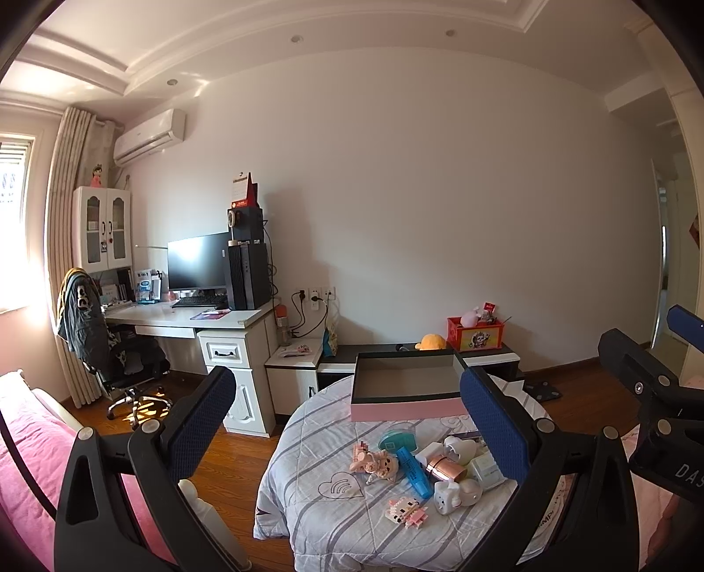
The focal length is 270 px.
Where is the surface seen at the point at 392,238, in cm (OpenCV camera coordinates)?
(28.9, -31.6, 164.7)

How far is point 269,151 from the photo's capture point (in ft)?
5.354

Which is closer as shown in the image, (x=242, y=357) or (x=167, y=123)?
(x=242, y=357)

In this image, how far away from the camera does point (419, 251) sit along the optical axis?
5.389ft

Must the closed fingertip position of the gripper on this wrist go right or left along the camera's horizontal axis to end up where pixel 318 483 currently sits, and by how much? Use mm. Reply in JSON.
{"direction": "left", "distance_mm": 42}

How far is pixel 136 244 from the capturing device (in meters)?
1.851

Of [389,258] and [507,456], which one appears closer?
[507,456]

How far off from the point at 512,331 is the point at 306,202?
1670 mm

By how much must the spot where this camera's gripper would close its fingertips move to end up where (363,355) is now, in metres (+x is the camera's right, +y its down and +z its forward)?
(0.050, 0.148, 0.604)

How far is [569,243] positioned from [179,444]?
230.0 centimetres

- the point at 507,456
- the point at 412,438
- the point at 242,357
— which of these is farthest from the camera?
the point at 242,357

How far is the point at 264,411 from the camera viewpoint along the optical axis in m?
1.371

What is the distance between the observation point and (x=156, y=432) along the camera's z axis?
0.200 ft

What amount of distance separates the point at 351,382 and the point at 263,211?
1385 mm

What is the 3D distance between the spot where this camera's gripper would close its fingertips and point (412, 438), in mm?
369

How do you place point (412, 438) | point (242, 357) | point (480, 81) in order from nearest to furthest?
point (412, 438), point (242, 357), point (480, 81)

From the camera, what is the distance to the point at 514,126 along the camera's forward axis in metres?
1.434

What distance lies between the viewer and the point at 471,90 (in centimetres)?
142.4

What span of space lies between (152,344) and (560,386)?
3051mm

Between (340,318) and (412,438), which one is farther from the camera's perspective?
(340,318)

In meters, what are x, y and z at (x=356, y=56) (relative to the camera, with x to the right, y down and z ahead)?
(0.078, -1.733, 1.454)

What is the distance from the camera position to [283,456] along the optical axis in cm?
41.1

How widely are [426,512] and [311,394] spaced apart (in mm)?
1236

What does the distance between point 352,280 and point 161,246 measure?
5.185 feet

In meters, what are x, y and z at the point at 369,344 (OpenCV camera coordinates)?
(0.155, 0.359, 1.750)

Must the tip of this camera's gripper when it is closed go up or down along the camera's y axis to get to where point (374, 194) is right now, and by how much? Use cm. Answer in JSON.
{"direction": "up", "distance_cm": 63.1}

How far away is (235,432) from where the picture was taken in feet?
4.531
